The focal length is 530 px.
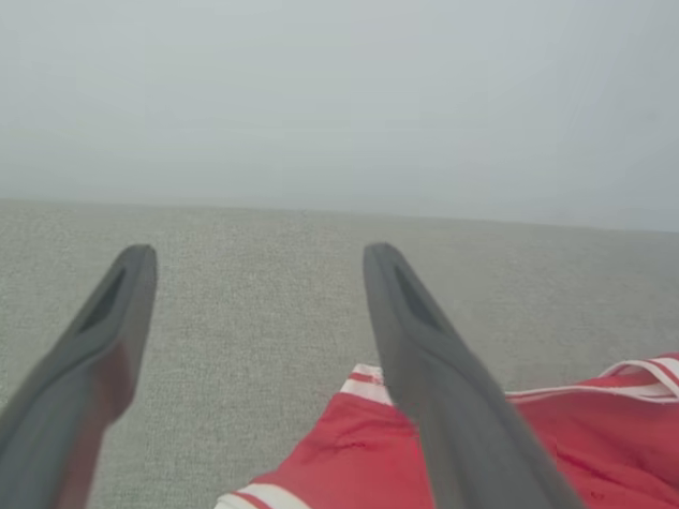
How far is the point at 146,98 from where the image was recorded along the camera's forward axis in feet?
1.773

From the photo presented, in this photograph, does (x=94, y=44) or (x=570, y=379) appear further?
(x=94, y=44)

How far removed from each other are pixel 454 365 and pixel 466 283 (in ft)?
1.093

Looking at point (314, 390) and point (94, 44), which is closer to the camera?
point (314, 390)

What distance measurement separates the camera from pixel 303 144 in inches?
23.87

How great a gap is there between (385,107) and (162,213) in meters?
0.297

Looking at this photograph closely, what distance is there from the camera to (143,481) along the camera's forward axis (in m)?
0.228

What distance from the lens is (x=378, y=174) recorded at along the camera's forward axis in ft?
2.123

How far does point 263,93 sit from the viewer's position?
1.850 feet

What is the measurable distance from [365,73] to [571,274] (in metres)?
0.297

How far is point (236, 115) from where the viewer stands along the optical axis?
571mm

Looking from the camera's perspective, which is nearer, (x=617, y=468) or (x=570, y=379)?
(x=617, y=468)

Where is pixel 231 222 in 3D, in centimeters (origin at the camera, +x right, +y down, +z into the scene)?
(-9.1, -2.7, 43.0)

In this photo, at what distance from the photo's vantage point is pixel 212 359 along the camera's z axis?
0.293 meters

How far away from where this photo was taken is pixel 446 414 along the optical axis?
0.238 feet

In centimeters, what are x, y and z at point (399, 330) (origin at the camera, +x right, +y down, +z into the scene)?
(0.9, 1.2, 8.5)

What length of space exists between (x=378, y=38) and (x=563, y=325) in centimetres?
35.0

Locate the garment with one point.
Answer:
[593,488]
